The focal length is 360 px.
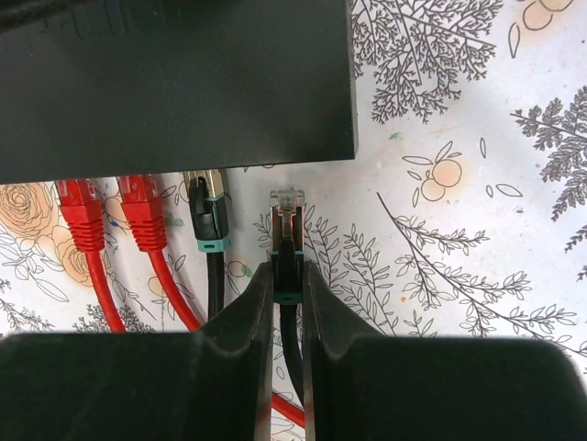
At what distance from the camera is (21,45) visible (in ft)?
0.392

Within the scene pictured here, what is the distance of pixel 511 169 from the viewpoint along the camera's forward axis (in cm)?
12.3

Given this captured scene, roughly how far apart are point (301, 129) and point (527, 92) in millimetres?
74

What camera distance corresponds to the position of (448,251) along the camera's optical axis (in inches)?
5.39

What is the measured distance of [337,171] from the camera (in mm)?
136

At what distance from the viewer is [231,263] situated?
159mm

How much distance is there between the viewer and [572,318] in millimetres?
135

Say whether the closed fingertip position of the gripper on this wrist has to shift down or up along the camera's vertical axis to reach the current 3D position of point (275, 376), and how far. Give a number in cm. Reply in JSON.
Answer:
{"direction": "down", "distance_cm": 5.5}

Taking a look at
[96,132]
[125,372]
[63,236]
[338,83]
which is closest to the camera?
[125,372]

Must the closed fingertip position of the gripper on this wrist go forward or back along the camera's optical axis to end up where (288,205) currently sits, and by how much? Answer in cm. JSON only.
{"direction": "back", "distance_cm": 2.2}

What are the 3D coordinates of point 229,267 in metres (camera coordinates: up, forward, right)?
(-0.019, 0.160, -0.028)

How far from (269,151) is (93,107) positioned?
6.3 centimetres

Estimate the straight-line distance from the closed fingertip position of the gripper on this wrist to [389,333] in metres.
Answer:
0.051

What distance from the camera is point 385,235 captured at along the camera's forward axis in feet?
0.460

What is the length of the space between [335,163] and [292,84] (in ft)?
0.126

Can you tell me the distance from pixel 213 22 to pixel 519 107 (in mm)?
100

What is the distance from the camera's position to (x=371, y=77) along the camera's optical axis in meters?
0.123

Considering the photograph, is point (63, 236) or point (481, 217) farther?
point (63, 236)

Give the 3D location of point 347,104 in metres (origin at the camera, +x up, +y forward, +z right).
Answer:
(0.035, 0.104, 0.015)

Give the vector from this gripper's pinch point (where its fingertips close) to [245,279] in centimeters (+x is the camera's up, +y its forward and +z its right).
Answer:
(-0.5, 1.1, -2.0)

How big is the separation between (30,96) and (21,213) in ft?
0.250

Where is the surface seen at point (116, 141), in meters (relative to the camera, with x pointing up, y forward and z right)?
(0.029, 0.124, -0.061)

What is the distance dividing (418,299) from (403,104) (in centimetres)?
7.6

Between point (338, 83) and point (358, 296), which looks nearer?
point (338, 83)

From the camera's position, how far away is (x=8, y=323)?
0.205 meters

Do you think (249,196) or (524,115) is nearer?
(524,115)

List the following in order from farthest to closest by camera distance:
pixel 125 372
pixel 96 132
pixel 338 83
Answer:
pixel 96 132, pixel 338 83, pixel 125 372
